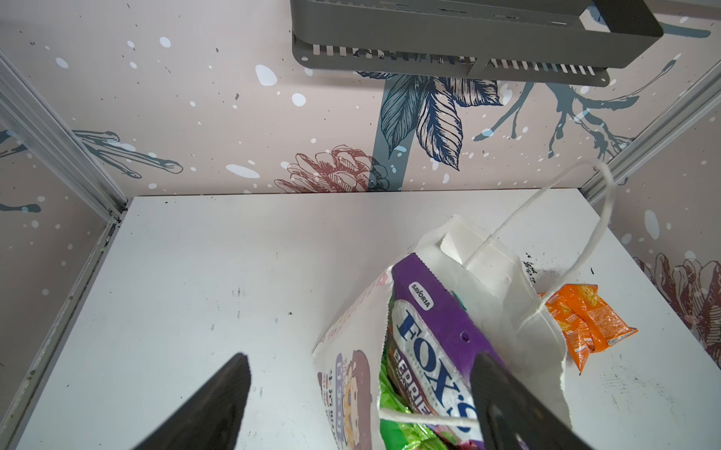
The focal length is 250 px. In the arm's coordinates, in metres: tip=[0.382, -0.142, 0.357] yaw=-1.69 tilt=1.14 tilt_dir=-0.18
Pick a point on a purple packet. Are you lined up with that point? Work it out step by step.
Purple packet: at (436, 341)
Where the gripper would land if lowered vertically: (328, 412)
Offset right in the picture ≈ 0.066 m
Offset up in the picture ≈ 0.028 m
Picture right, in the arm's axes = (cos(yaw), sin(yaw)) = (cos(-1.69), sin(-1.69)) = (-0.119, -0.993)
Picture up, in the arm's axes = (-sin(yaw), cos(yaw)) = (0.993, -0.119)
Move = offset right · picture right + offset up · picture up = 0.066 · (-0.119, -0.993) + 0.028 · (0.993, -0.119) = (0.020, -0.069) m
Goal = tip + move = (0.382, -0.142) + (0.020, -0.069) = (0.402, -0.211) m
Distance to move = √(0.020² + (-0.069)²) = 0.072 m
Lined up (within 0.02 m)? 0.072 ≥ 0.02, so no
